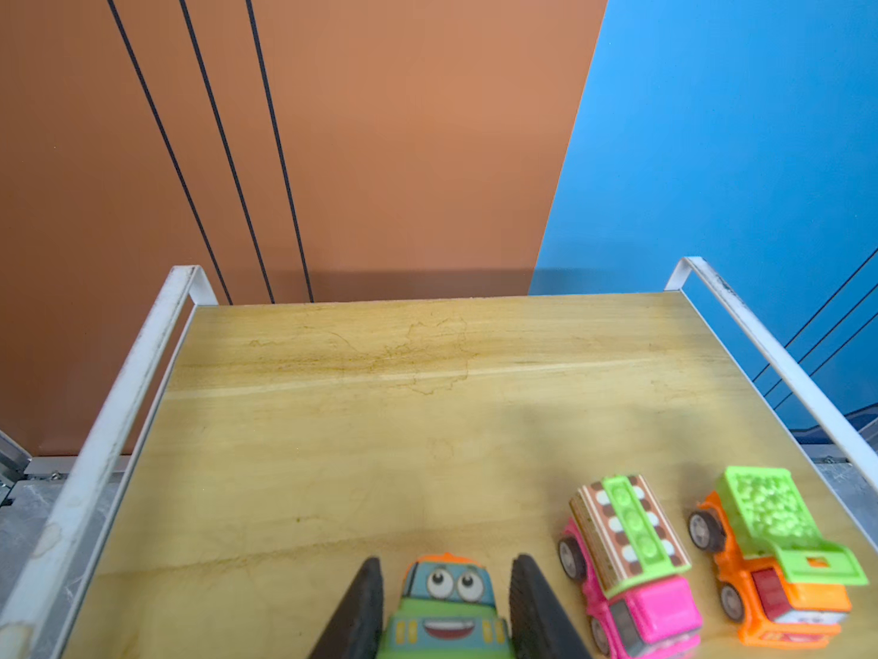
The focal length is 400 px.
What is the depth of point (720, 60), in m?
0.256
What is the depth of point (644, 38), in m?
0.245
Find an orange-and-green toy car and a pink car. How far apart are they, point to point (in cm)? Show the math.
Orange-and-green toy car: at (786, 573), depth ≈ 12.0 cm
Pink car: at (643, 623), depth ≈ 11.3 cm
Difference across the image ≈ 4.7 cm
Depth difference = 12.0 − 11.3 = 0.7 cm
Straight-line distance = √(difference across the image² + depth difference²) = √(4.7² + 0.7²) = 4.8 cm
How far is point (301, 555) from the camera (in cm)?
14.1
